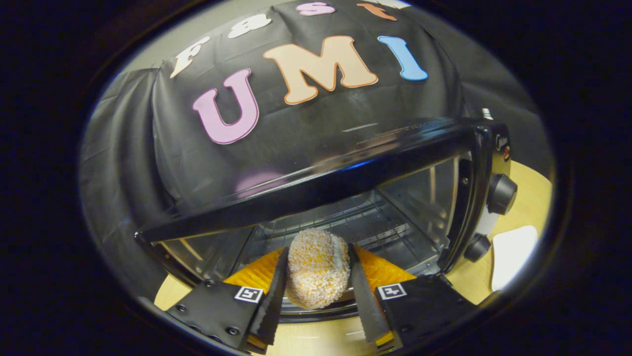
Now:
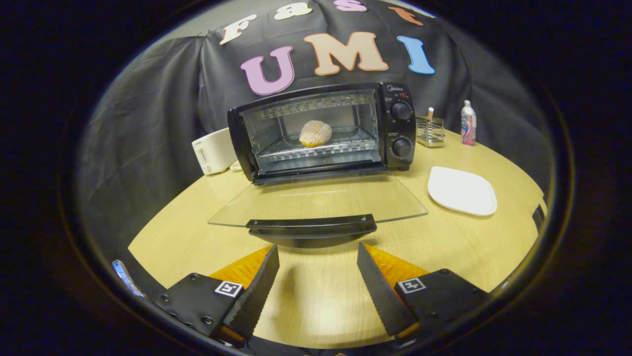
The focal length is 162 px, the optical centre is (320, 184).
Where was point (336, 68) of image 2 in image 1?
[313, 91]
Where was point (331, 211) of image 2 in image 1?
out of view
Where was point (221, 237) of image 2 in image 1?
out of view
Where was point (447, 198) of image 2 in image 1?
out of view
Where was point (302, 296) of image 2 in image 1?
out of view
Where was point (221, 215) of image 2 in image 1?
out of view
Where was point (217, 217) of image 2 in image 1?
out of view
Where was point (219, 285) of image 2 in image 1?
on the gripper
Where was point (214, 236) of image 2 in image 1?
out of view
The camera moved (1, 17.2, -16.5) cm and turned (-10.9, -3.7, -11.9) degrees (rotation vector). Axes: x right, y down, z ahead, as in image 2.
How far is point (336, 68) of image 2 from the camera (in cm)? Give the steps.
In image 1: (313, 91)
Lens distortion: too large to triangulate
Estimated depth ~ 54.0 cm
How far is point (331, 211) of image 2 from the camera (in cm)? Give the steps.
In image 1: out of view, so can't triangulate
Estimated depth ~ 24.2 cm
